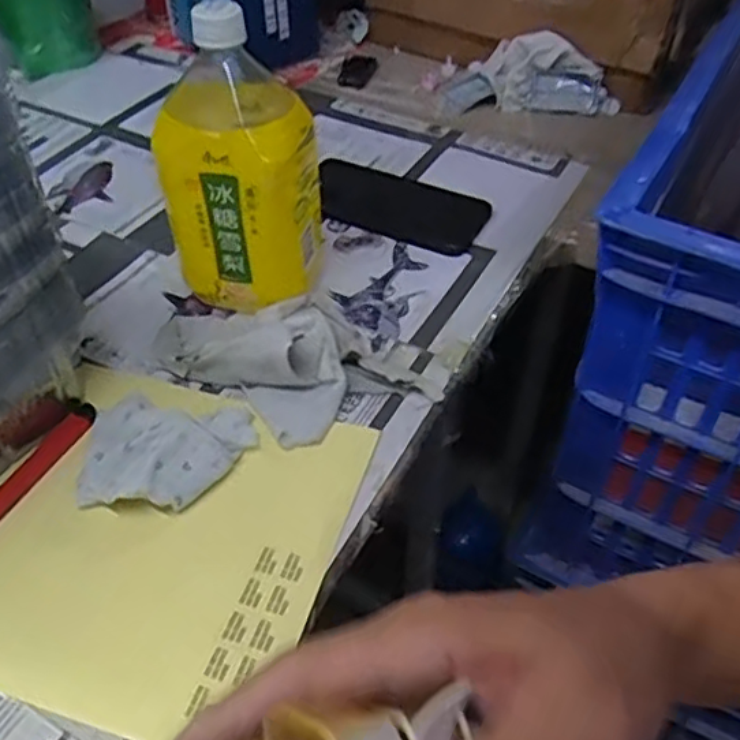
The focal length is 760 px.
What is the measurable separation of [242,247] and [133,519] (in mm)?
188

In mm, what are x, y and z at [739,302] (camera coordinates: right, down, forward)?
(232, -42, 480)

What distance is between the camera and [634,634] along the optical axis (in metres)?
0.25

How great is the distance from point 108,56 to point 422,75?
1.181 ft

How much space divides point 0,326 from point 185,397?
12.5 cm

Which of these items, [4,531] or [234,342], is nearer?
[4,531]

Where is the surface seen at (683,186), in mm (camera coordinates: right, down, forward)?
(463, -271, 1128)

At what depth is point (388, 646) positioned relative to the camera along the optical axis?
9.01 inches

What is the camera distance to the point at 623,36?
0.74m

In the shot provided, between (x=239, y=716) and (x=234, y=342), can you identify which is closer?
(x=239, y=716)

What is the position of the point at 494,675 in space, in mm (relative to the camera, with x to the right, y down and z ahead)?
(37, 90, 225)

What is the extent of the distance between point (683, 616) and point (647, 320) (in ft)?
0.99

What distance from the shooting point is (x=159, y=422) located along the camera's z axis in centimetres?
44.5

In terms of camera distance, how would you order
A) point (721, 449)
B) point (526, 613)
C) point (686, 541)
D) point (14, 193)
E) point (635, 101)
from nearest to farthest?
point (526, 613) < point (14, 193) < point (721, 449) < point (686, 541) < point (635, 101)

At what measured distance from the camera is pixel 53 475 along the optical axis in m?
0.43

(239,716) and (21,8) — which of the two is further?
(21,8)

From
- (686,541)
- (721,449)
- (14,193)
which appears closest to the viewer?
(14,193)

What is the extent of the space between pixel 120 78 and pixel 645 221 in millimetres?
627

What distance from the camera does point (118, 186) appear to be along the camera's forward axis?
67.5cm

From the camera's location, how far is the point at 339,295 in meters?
0.57

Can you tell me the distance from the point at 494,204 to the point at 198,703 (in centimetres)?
46.1

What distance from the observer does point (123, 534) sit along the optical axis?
428 mm

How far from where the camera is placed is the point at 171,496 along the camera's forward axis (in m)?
0.42
